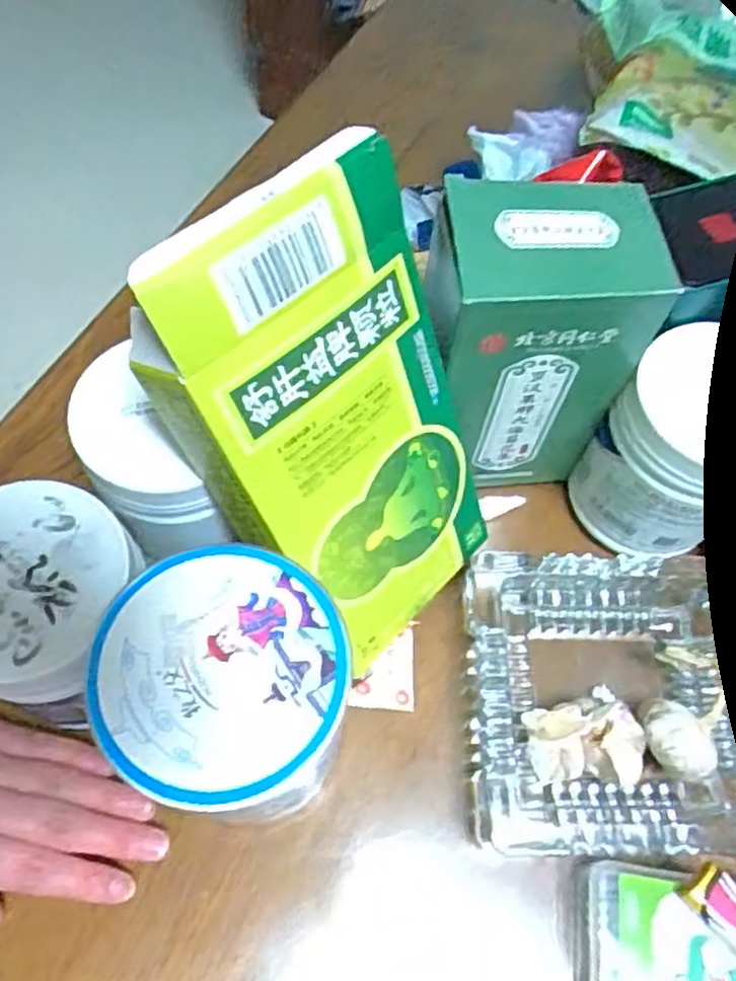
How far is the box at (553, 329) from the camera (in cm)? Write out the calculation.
Opposite edges: (553, 183), (553, 483)
Real size ≈ 15.6 cm
Apparent size = 483 − 183 = 300 px
Focal length ≈ 740 px
Distance from the camera = focal length × real size / apparent size = 740 × 15.6 / 300 = 38.5 cm
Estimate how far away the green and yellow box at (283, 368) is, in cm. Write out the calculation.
Opposite edges: (222, 205), (452, 580)
Real size ≈ 19.8 cm
Apparent size = √((452 − 222)² + (580 − 205)²) = 440 px
Distance from the camera = focal length × real size / apparent size = 740 × 19.8 / 440 = 33.3 cm
